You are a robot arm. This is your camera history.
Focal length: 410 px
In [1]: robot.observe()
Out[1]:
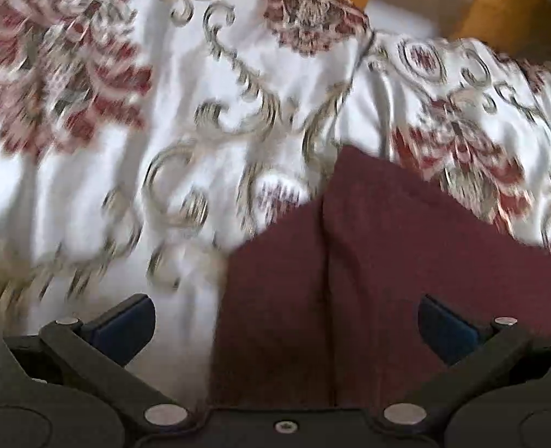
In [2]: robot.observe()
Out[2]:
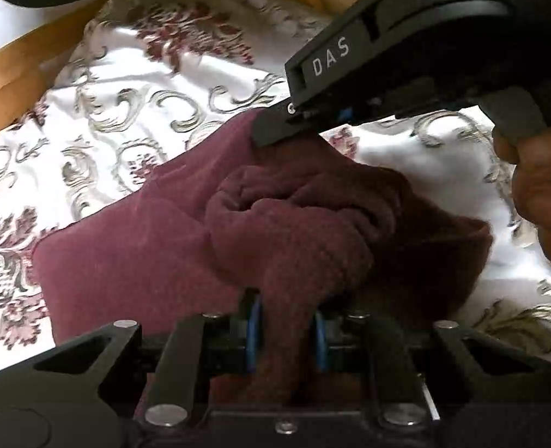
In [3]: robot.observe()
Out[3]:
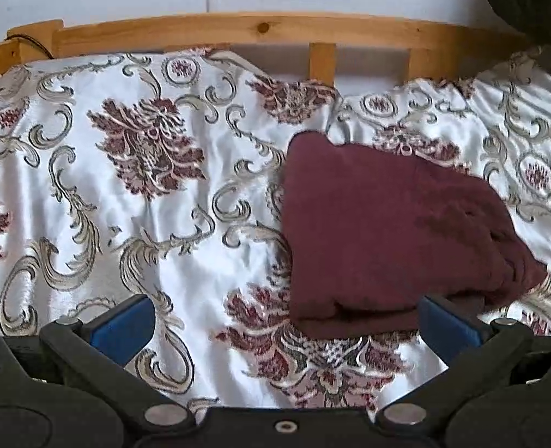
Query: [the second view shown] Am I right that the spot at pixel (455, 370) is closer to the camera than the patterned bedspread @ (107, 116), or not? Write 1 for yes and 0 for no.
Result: 1
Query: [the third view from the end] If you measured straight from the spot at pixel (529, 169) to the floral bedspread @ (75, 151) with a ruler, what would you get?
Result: Approximately 0.405 metres.
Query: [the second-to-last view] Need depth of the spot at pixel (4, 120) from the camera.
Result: Approximately 0.510 metres.
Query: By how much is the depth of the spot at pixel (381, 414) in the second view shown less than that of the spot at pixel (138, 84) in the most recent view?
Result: 0.486 metres.
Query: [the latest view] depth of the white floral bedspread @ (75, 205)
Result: Approximately 0.379 metres.
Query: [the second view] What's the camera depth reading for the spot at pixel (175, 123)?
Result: Approximately 0.400 metres.
